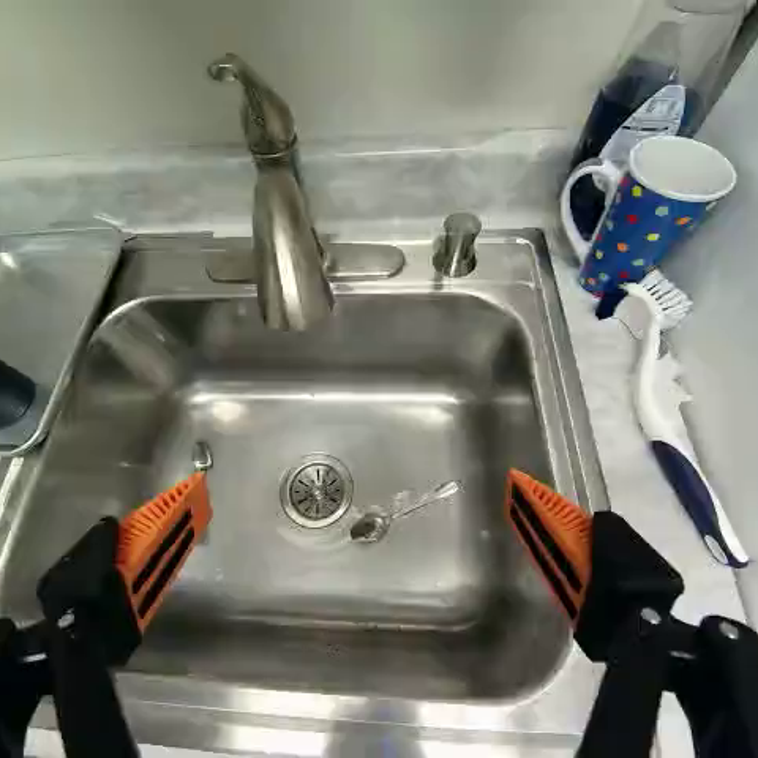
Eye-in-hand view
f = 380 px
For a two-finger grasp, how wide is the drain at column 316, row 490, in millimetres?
113 millimetres wide.

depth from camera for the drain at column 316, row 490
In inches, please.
The drain at column 316, row 490 sits about 23.4 inches away.

